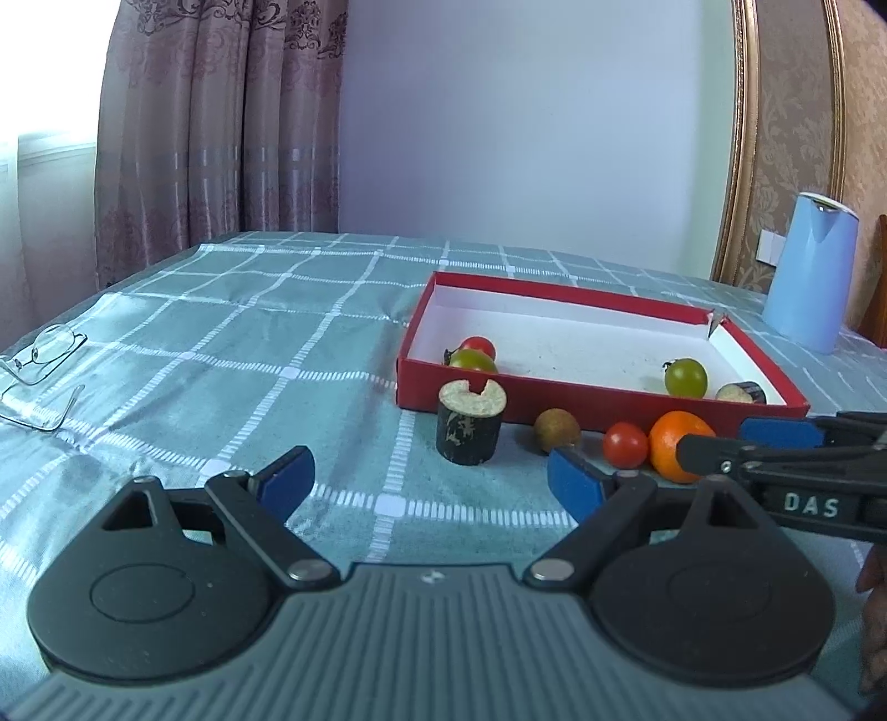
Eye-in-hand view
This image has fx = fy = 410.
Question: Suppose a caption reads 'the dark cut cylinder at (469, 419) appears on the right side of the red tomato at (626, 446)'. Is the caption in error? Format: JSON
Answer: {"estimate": "yes"}

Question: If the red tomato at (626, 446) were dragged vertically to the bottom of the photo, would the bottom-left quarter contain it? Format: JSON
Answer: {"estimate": "no"}

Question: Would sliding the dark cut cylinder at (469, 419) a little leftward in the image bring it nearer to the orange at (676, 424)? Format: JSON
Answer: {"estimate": "no"}

